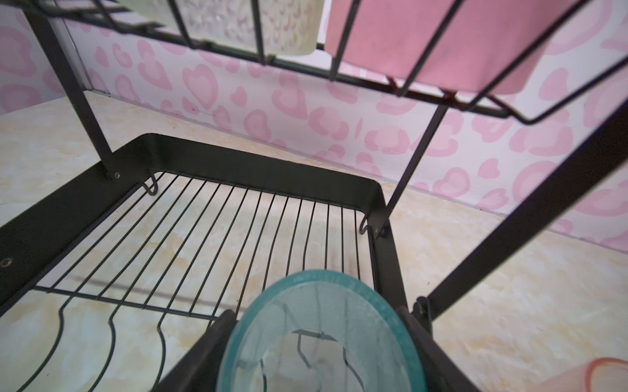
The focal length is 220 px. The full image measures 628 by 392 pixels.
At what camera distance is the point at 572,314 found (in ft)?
0.844

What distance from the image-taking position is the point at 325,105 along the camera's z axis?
14.84 inches

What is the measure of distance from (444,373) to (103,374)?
0.725 ft

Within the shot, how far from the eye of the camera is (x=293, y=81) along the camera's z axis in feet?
1.208

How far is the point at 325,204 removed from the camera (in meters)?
0.309

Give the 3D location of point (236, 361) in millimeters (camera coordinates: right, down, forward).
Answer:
(-23, 47, 67)

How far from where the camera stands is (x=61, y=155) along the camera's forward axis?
30.4cm

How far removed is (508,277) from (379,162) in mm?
238

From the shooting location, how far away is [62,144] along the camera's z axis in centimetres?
31.8

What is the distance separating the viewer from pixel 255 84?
0.387 meters

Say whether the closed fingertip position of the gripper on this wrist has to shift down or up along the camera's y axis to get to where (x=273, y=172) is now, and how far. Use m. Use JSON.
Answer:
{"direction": "up", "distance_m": 0.078}

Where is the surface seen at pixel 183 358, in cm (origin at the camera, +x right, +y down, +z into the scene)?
(-4.0, 4.7, 6.8)

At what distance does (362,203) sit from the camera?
279mm

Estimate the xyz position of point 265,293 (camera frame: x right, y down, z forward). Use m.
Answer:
(-0.016, 0.031, 0.076)

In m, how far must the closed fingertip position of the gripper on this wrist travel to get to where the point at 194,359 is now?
0.045

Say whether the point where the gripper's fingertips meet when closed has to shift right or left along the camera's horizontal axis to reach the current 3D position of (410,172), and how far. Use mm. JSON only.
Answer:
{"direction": "right", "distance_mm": 82}

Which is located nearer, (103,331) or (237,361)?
(237,361)

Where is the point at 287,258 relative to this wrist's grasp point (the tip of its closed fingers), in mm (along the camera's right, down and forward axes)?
(-26, 13, 149)

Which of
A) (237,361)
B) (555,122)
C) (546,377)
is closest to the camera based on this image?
(237,361)

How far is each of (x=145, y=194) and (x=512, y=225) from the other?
0.321 meters

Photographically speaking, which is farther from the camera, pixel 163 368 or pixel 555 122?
pixel 555 122

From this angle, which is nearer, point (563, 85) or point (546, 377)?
point (546, 377)

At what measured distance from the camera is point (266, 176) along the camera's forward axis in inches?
10.68

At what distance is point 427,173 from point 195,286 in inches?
15.41

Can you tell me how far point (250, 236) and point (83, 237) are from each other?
0.148m

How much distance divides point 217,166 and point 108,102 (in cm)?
34.1

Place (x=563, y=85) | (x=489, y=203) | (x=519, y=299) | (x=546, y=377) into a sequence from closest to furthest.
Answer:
(x=546, y=377) < (x=519, y=299) < (x=563, y=85) < (x=489, y=203)
